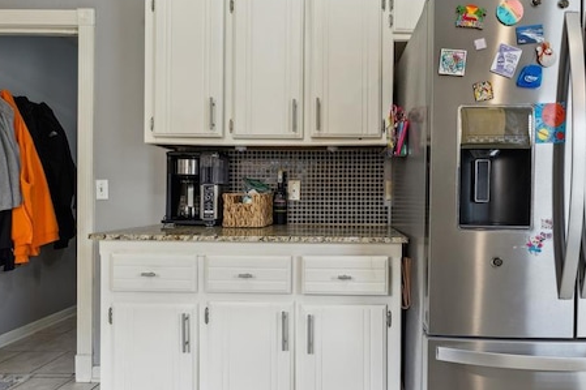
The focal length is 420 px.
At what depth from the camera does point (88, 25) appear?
2.70 meters

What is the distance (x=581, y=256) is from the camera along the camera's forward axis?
1.23 meters

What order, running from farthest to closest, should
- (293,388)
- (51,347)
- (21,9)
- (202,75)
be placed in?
1. (51,347)
2. (21,9)
3. (202,75)
4. (293,388)

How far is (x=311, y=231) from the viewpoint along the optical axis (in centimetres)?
202

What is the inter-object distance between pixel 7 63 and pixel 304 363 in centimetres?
327

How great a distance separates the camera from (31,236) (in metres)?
3.02

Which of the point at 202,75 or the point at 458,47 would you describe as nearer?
the point at 458,47

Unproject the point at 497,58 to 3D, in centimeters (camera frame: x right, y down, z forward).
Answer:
(67, -45, 130)

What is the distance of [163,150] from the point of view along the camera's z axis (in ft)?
8.76

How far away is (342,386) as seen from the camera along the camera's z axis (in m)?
1.72

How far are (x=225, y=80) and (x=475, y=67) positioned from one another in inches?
52.1

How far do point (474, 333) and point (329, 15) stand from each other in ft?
5.46

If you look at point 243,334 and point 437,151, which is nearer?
point 437,151

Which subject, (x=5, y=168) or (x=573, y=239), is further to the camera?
(x=5, y=168)

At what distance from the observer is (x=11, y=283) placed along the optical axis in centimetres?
346

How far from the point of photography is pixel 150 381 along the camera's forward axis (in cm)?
182

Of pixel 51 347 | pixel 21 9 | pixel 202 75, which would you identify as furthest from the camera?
pixel 51 347

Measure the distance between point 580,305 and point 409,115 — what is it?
0.98 meters

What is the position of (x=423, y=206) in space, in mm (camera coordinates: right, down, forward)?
(468, 42, 1456)

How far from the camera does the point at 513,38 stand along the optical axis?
1.29m

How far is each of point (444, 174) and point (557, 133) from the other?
375mm

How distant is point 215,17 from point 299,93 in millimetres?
570

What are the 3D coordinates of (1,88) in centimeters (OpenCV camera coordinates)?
(-213, -79, 342)
